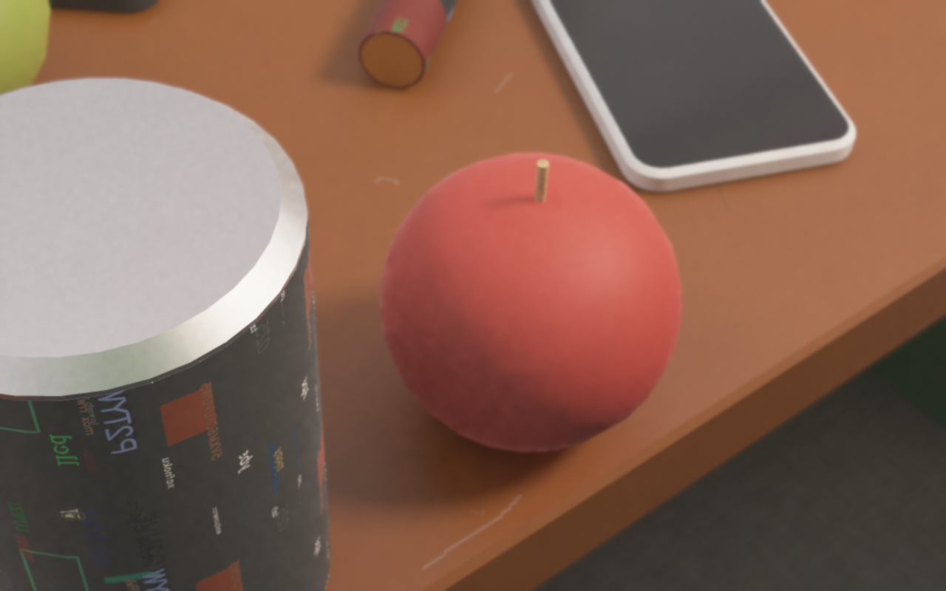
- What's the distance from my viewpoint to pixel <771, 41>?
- about 0.436 metres
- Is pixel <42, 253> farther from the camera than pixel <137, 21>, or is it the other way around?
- pixel <137, 21>
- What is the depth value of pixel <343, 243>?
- about 0.380 metres
